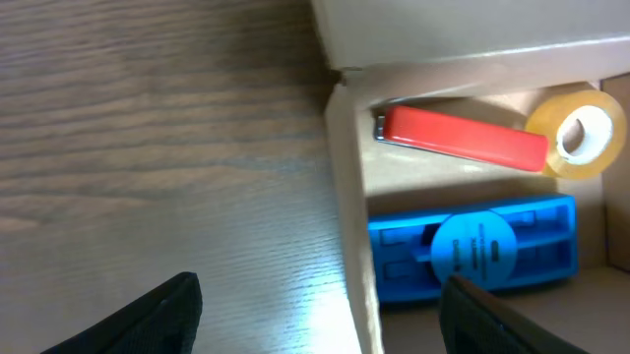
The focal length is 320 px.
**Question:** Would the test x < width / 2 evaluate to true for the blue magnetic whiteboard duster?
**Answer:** no

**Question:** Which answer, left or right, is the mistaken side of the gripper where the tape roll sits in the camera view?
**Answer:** left

